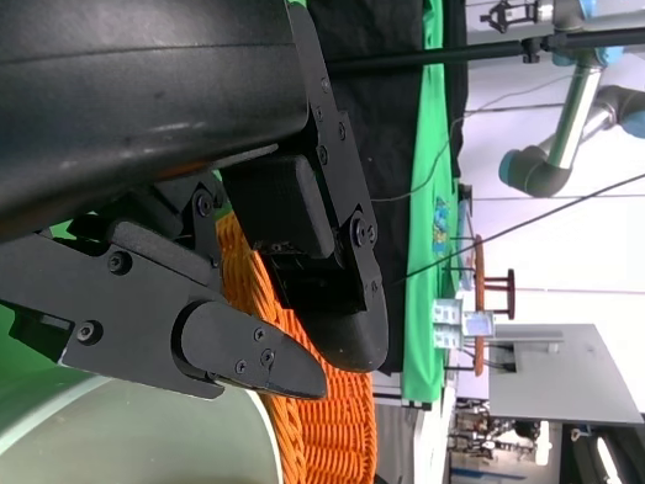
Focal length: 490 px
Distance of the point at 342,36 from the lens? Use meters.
Estimated at 0.863 m.
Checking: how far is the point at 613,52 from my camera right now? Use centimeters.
Its depth is about 118.2 cm.
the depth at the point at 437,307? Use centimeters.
Looks like 100.2 cm.
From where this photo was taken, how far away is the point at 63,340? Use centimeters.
It's about 8.0 cm away.
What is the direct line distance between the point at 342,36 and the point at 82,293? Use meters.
approx 0.868 m
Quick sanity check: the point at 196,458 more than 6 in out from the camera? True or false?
true
